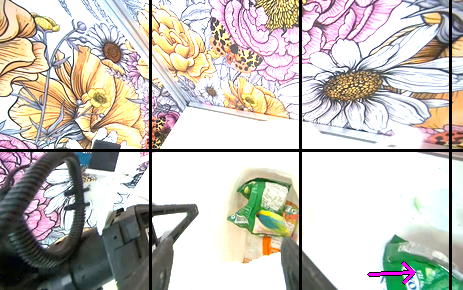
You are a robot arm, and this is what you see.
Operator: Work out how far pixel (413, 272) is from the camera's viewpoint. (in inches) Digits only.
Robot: 9.8
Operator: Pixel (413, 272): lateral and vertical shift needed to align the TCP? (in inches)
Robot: 11.4 to the right / 6.9 down
